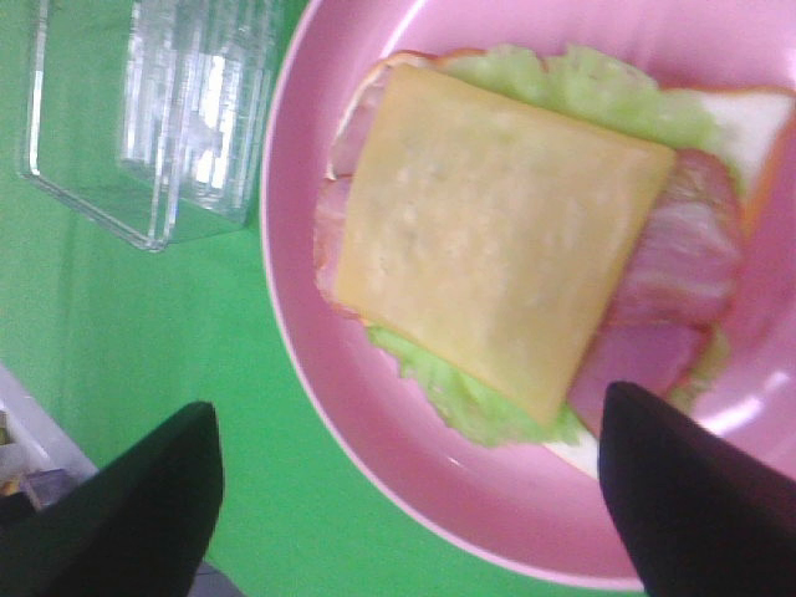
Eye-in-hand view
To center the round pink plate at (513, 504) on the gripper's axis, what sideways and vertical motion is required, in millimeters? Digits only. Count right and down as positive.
[+38, +67]

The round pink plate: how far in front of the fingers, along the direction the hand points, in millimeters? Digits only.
58

